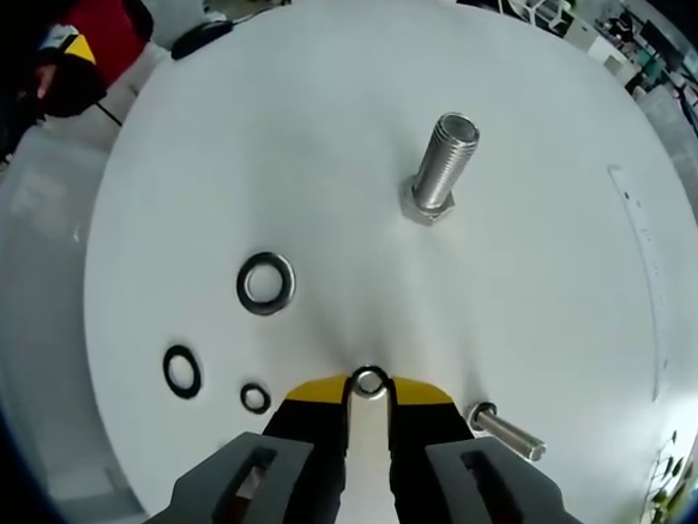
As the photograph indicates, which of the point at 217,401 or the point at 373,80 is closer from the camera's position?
the point at 217,401

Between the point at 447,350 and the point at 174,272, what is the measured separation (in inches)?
6.88

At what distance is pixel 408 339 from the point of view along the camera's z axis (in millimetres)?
126

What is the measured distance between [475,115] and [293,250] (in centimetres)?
17.8

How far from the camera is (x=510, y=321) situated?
12.5 centimetres

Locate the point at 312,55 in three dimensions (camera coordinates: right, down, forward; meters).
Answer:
(-0.040, -0.211, 0.195)

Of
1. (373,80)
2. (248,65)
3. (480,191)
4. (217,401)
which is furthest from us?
(248,65)

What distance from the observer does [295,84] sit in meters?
0.18

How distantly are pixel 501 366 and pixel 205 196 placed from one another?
219 mm

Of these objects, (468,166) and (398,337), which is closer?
(398,337)

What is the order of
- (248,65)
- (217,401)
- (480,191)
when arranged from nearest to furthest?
1. (217,401)
2. (480,191)
3. (248,65)

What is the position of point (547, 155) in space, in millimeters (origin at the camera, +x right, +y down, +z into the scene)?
(170, -94, 156)

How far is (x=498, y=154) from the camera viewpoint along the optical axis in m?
0.15

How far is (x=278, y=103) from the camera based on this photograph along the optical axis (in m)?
0.17

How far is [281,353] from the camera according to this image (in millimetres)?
127

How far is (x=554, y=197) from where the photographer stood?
146mm

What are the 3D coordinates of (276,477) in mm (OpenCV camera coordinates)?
(-18, 52, 43)

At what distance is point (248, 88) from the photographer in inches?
7.28

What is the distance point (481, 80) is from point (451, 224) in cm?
18.0

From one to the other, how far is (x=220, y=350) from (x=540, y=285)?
0.657 ft

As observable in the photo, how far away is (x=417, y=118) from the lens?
6.49 inches

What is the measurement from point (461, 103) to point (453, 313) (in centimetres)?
17.2

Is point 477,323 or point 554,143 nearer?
point 477,323
